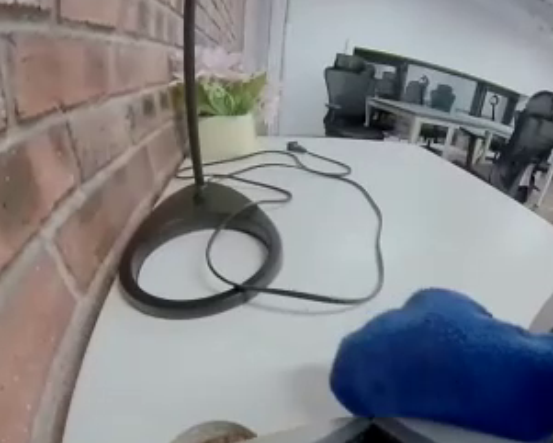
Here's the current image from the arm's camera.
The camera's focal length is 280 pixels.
[request] Please report the distance between the lens and the point at (223, 203). (in millimetres) Leave out the unit.
[reply] 324
[request] How far back from the lens is the point at (546, 374) in millimetres? Leave out the unit.
[reply] 45
[request] How far away does the point at (155, 377) sit from the point where this was shot in millimetres? Leave out the unit.
[reply] 155
[request] Give an estimate of the distance between the point at (155, 377) and the point at (164, 386). (in millimetres) Leave out the unit.
[reply] 10
[request] Determine whether the point at (304, 282) is positioned farther from the camera than the point at (164, 386).
[reply] yes
